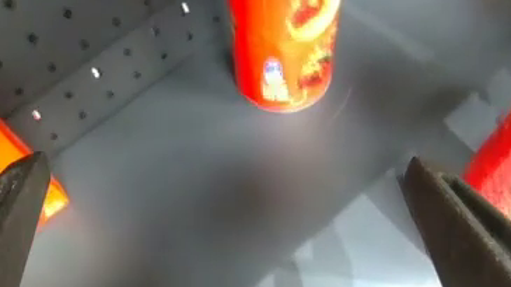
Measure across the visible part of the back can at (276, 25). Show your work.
Actual size ≈ 5.7 cm
Edges: (233, 25), (336, 25)
Size in pixels = 336 - 233 = 103 px
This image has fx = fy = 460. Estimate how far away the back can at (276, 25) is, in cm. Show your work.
Depth = focal length * actual size / size in pixels = 460 * 5.7 / 103 = 25.5 cm
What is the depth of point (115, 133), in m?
0.32
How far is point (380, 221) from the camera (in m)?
0.27
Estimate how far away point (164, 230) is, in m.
0.28
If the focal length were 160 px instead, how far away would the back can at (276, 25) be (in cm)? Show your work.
Depth = focal length * actual size / size in pixels = 160 * 5.7 / 103 = 8.9 cm
